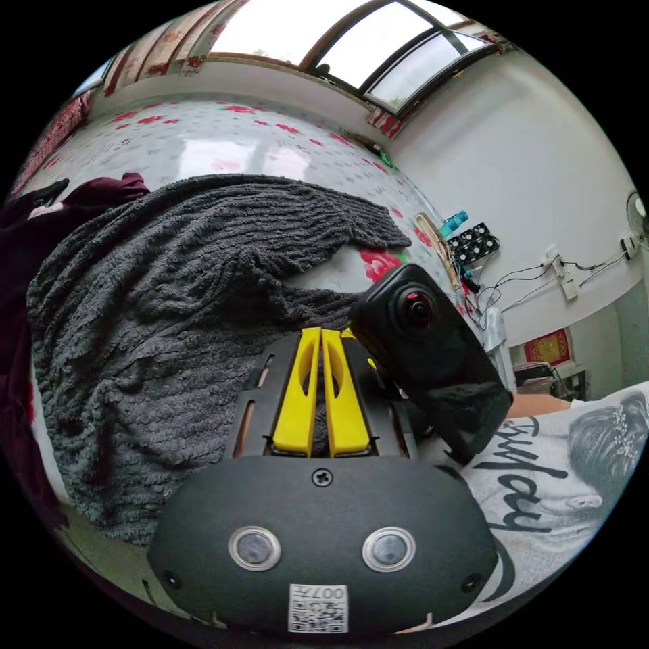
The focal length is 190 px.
**Quick sanity check: the point at 369,236 more than 10 in out from the camera?**
yep

**Which one is closer to the lens, the point at 324,274 or the point at 259,257, in this image?**
Closer: the point at 259,257

**please estimate depth for the point at 205,232**
It's roughly 11.1 in from the lens.

**please estimate depth for the point at 186,470**
About 6.4 in from the camera.

**Of the point at 353,203 and the point at 194,332, which has the smaller depth?**
The point at 194,332 is in front.

**Give an estimate of the distance between the point at 205,232 and the point at 353,203.**
Roughly 21.6 in.

**How far apart, point to point, are the point at 259,257 and the point at 186,470?**
approx 12.4 in

**How far is the point at 194,332 from the point at 369,236?**
Around 21.5 in.

